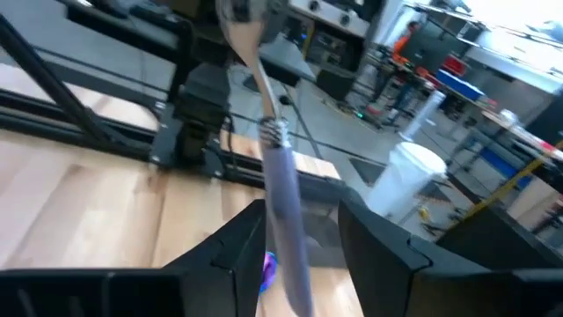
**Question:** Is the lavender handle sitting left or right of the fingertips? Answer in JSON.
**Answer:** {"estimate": "left"}

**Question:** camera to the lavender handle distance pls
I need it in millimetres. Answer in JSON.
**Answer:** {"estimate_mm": 113}

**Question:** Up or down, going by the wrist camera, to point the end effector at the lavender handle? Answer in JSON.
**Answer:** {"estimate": "up"}

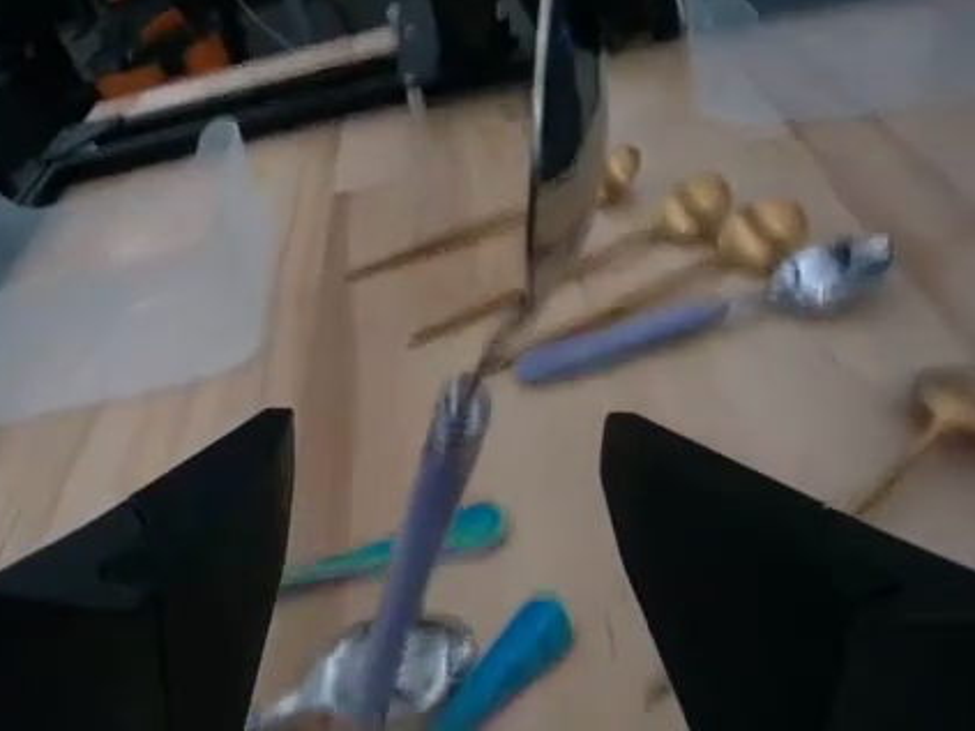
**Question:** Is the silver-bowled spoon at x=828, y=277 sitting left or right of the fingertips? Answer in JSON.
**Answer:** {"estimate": "right"}

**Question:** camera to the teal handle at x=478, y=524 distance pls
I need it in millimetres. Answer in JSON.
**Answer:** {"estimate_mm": 278}

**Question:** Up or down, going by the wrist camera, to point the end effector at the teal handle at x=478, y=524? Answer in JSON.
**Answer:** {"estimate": "down"}

